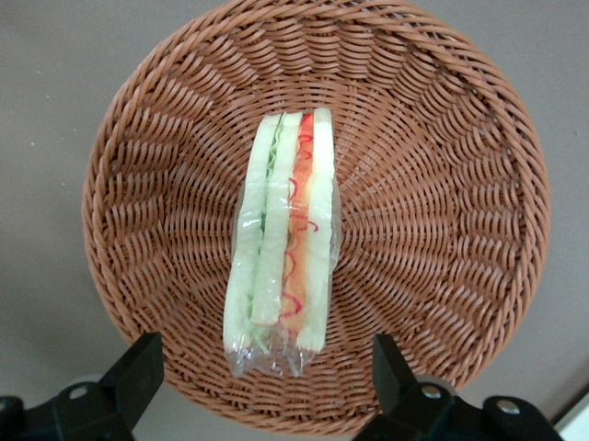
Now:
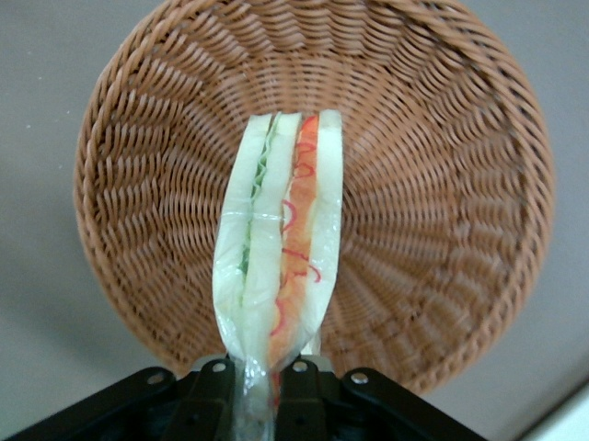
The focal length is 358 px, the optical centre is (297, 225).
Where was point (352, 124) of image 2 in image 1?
[358, 143]
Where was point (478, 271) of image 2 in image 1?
[478, 283]
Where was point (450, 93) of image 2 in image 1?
[450, 114]
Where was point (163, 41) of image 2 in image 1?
[180, 63]
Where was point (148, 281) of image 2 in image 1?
[152, 298]
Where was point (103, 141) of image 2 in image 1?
[115, 157]
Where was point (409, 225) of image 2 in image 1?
[412, 239]
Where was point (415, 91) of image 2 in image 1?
[416, 113]
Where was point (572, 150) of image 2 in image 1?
[560, 169]
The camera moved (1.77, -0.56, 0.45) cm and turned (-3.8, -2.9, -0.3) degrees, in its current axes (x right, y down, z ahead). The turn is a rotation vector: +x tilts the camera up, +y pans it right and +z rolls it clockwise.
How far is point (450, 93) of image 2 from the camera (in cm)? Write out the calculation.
Same point in image 1: (450, 114)
Lens distortion: small
With the camera's turn undone = (450, 114) rotated by (3.8, 2.9, 0.3) degrees = (477, 85)
Shift in x = 477 - 450 = 27 px
Pixels from centre = 477 - 297 = 180 px
Depth = (focal length * move right - pixels from centre * move ahead) / shift = (358 * 1.77 - 180 * 0.45) / 27 = (633.66 - 81) / 27 = 552.66 / 27 = 20.5 cm
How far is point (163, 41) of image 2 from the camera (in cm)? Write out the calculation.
Same point in image 1: (180, 63)
Lens distortion: small
With the camera's turn undone = (180, 63) rotated by (3.8, 2.9, 0.3) degrees = (197, 36)
Shift in x = 197 - 163 = 34 px
Pixels from centre = 197 - 297 = -100 px
Depth = (focal length * move right - pixels from centre * move ahead) / shift = (358 * 1.77 - (-100) * 0.45) / 34 = (633.66 - (-45)) / 34 = 678.66 / 34 = 20.0 cm
